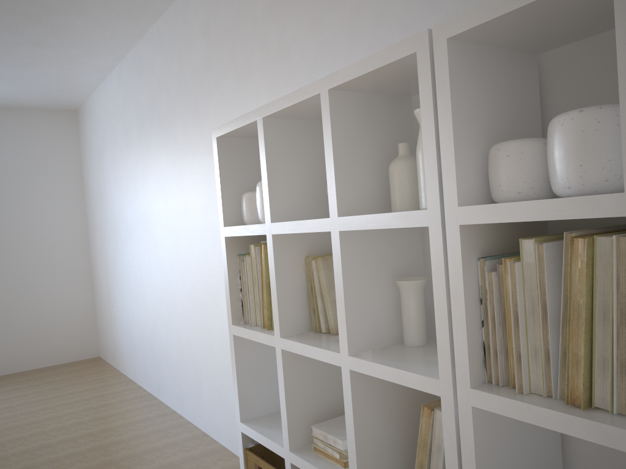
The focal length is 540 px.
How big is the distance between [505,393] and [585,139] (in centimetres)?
55

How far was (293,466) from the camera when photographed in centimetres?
194

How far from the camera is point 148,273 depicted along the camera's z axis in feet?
14.3

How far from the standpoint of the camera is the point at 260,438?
2124mm

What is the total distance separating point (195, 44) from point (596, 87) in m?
2.48

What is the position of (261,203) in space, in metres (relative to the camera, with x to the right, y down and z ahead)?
(-0.19, -0.15, 2.04)

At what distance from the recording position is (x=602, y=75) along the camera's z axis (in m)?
1.26

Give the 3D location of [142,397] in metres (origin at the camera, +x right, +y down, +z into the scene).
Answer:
(-1.42, 1.28, 4.49)

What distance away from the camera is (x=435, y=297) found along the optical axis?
1.28m

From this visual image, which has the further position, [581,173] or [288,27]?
[288,27]

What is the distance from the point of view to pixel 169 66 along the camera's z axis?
357cm

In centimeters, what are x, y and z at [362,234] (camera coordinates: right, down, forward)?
(15, -2, 162)

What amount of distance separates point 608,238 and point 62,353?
6.10m

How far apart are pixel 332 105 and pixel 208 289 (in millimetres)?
2025

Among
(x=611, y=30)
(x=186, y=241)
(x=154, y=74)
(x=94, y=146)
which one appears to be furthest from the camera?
(x=94, y=146)

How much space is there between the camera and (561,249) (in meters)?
1.12

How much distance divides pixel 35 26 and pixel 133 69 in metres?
0.76

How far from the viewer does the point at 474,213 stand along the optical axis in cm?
116

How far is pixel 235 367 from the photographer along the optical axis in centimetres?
226

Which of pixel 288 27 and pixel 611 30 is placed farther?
pixel 288 27

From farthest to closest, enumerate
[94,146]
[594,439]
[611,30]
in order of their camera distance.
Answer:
1. [94,146]
2. [611,30]
3. [594,439]

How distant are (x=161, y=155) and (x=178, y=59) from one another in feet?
2.37

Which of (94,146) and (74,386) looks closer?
(74,386)
